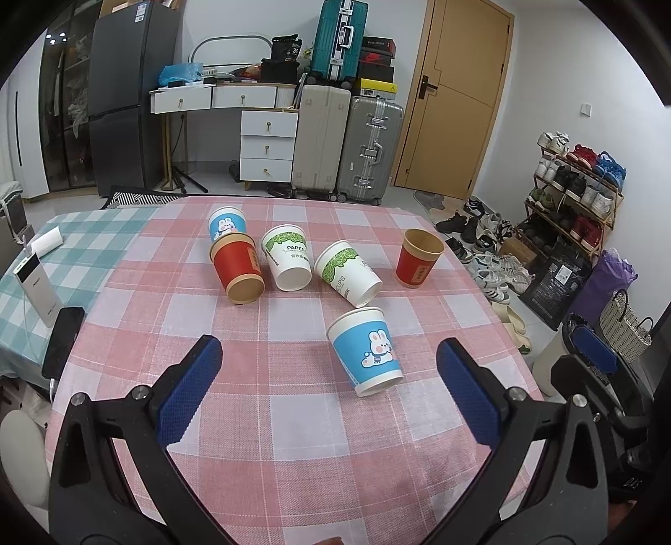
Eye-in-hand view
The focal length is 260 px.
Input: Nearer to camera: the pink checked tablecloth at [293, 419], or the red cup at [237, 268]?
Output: The pink checked tablecloth sits closer.
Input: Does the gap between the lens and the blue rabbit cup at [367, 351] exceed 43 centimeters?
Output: nope
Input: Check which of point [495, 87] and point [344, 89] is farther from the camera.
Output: Farther: point [495, 87]
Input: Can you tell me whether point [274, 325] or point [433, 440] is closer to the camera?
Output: That would be point [433, 440].
